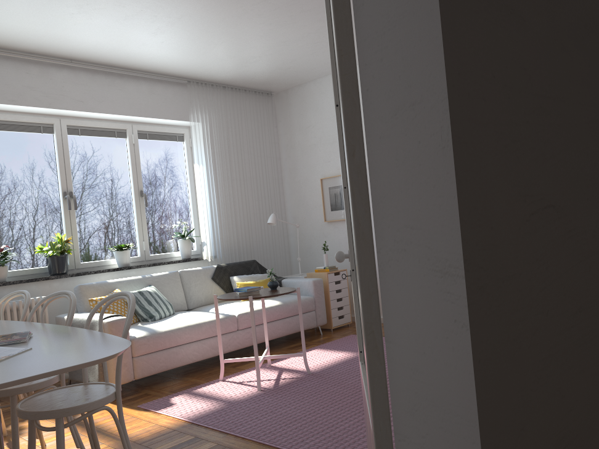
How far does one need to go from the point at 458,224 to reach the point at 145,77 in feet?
18.7

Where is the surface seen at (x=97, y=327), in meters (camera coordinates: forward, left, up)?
(4.10, 1.53, -0.78)

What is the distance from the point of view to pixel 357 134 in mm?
596

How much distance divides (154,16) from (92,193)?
6.48ft

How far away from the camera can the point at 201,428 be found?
3.24m

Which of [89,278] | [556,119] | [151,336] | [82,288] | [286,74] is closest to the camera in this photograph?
[556,119]

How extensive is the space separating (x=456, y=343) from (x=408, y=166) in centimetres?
18

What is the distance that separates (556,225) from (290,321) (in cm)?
477

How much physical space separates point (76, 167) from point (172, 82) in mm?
1411

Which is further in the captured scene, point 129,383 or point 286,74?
point 286,74

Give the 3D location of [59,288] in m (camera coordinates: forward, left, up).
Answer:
(4.90, 2.16, -0.58)

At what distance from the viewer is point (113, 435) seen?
3.27 metres

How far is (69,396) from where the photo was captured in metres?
2.31

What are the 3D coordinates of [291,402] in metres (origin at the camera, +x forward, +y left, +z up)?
(3.53, 0.05, -1.16)

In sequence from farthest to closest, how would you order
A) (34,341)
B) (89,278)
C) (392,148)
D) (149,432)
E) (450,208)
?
(89,278) > (149,432) > (34,341) > (392,148) > (450,208)

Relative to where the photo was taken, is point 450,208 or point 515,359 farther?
point 515,359

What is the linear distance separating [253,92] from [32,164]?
2.73 meters

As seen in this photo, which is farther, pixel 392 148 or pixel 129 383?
pixel 129 383

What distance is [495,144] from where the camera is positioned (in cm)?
60

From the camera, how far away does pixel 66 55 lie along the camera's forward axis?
497 cm

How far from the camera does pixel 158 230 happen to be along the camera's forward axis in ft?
19.6

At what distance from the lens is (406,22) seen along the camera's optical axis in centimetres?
55

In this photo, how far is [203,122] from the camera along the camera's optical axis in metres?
6.11
